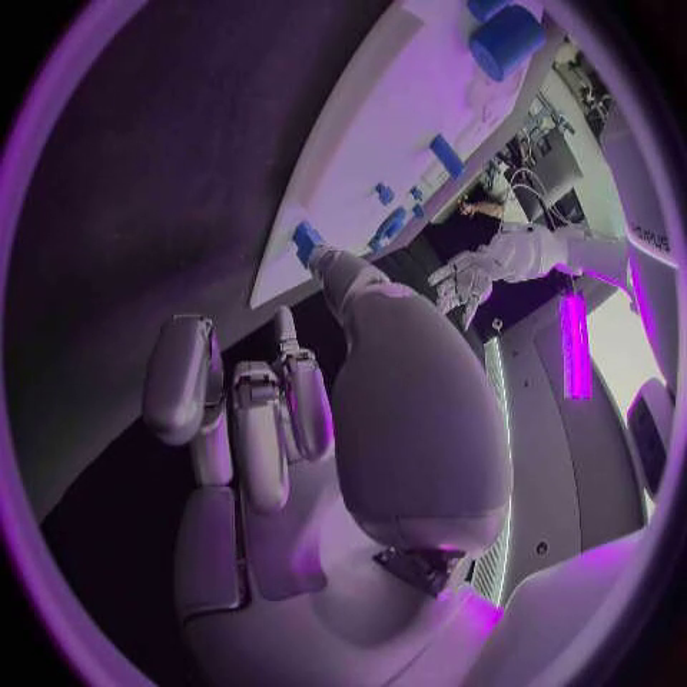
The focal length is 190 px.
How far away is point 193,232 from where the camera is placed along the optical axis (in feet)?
0.263

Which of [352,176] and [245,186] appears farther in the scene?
[352,176]

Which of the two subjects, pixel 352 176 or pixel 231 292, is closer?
pixel 352 176

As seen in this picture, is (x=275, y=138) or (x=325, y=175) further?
(x=325, y=175)

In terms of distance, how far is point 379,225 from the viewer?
0.282 m

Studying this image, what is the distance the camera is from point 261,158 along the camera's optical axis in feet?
0.253

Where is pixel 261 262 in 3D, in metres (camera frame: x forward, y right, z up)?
(0.148, -0.063, 0.054)

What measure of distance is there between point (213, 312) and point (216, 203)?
0.311ft

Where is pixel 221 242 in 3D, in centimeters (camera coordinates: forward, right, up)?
(10.2, -7.3, 5.1)

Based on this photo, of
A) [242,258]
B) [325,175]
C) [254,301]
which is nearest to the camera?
[325,175]

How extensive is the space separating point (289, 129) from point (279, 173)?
0.94 inches

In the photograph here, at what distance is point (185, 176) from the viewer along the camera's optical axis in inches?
2.17

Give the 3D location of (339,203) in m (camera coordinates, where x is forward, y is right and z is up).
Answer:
(0.137, 0.002, 0.088)

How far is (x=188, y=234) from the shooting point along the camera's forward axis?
0.078 meters

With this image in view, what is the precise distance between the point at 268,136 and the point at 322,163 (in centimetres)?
3.2

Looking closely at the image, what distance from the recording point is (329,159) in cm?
8.6

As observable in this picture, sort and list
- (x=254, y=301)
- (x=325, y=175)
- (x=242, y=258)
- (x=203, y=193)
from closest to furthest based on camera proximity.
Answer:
1. (x=203, y=193)
2. (x=325, y=175)
3. (x=242, y=258)
4. (x=254, y=301)

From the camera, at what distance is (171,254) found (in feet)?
0.251

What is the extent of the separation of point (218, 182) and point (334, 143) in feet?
0.198

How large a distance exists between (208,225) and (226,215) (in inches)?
0.45

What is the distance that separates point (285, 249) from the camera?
0.503 feet

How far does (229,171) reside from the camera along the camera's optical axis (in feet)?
0.230

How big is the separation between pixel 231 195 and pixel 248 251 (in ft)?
0.161
